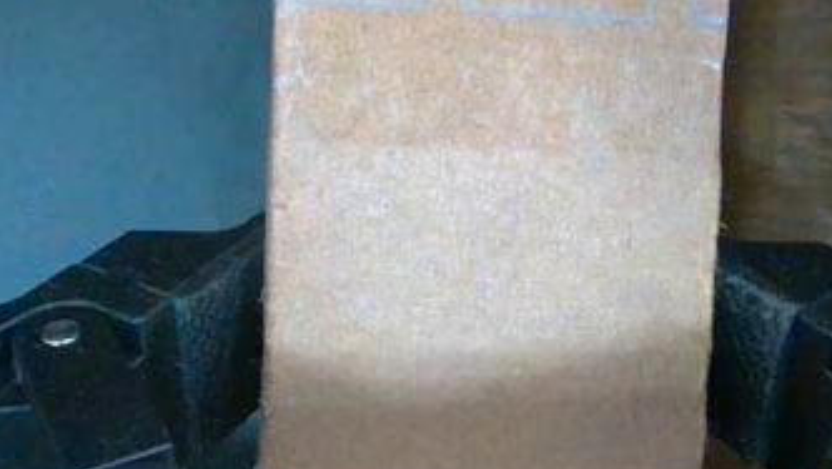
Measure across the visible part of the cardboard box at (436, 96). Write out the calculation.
Real size: about 5.0 cm
Opposite edges: (273, 89), (721, 110)
Size in the image = sqrt((721 - 273)^2 + (110 - 89)^2) = 448 px
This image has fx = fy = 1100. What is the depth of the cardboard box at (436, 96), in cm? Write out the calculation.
Depth = focal length * real size / size in the image = 1100 * 5.0 / 448 = 12.3 cm
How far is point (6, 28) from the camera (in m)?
0.316
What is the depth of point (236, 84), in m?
0.321
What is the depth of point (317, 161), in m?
0.120
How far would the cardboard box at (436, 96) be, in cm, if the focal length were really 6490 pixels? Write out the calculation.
Depth = focal length * real size / size in the image = 6490 * 5.0 / 448 = 72.4 cm
